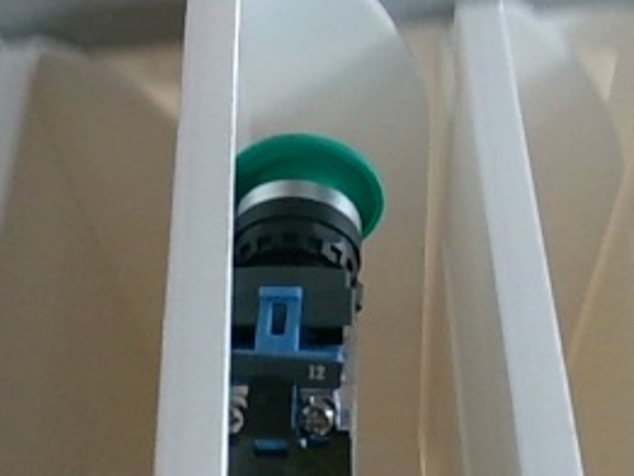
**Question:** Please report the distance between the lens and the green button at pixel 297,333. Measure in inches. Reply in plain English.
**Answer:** Measured from the camera, the green button at pixel 297,333 is 7.4 inches away.

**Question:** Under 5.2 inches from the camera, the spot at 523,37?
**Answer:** no

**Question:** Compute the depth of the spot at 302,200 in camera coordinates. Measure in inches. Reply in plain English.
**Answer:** As far as I can tell, the spot at 302,200 is 8.2 inches from the camera.

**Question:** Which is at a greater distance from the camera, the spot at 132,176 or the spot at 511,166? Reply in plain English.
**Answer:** Comparing the spot at 132,176 with the spot at 511,166, the object at greater depth is the spot at 132,176.

